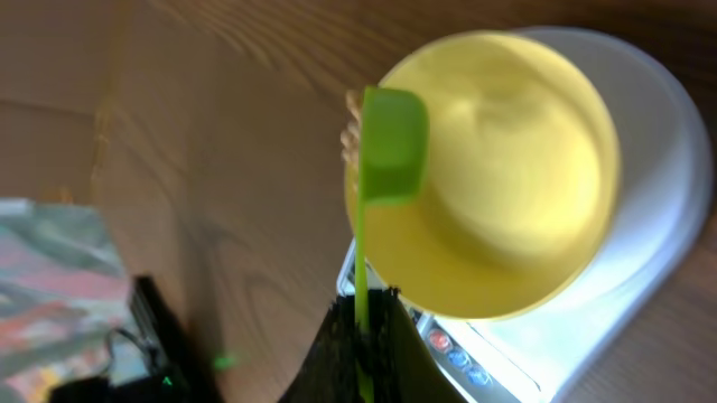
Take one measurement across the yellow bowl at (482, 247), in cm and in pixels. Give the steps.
Actual size ≈ 11.1 cm
Edge pixels: (478, 318), (511, 35)
Size in pixels = sqrt((511 - 478)^2 + (318 - 35)^2) = 285 px
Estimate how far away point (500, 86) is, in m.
0.172
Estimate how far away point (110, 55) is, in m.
0.698
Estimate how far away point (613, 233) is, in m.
0.152
